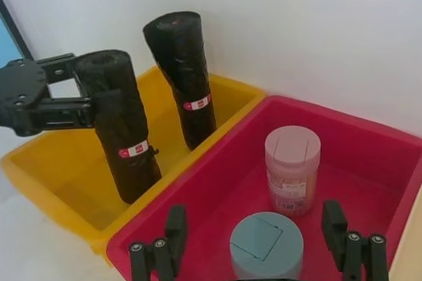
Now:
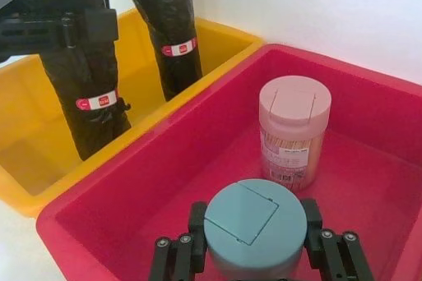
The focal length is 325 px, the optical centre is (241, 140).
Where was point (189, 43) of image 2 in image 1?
[205, 98]
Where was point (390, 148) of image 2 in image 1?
[373, 177]
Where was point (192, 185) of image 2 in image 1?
[213, 215]
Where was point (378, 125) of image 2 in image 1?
[362, 159]
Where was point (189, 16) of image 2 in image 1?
[205, 79]
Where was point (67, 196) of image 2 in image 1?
[126, 230]
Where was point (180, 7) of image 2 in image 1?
[198, 74]
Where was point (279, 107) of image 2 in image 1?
[280, 153]
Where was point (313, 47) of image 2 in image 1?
[305, 97]
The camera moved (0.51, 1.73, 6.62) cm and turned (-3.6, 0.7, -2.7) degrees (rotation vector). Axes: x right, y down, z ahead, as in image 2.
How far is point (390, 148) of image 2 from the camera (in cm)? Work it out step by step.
In image 1: (373, 177)
Lens distortion: small
Corrected for the turn = (373, 177) rotated by (3.6, -0.7, 2.7) degrees = (366, 162)
Shift in x = 366 - 390 = -24 px
Pixels from centre = 366 - 241 = 125 px
Depth = (focal length * move right - pixels from centre * move ahead) / shift = (325 * 0.51 - 125 * 6.62) / (-24) = (165.75 - 827.5) / (-24) = -661.75 / (-24) = 27.6 cm
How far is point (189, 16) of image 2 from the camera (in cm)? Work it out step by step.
In image 1: (205, 79)
Lens distortion: small
Corrected for the turn = (205, 79) rotated by (3.6, -0.7, 2.7) degrees = (204, 56)
Shift in y = 56 - 16 = 40 px
Pixels from centre = 56 - 140 = -84 px
Depth = (focal length * move down - pixels from centre * move ahead) / shift = (325 * 1.73 - (-84) * 6.62) / 40 = (562.25 - (-556.08)) / 40 = 1118.33 / 40 = 28.0 cm
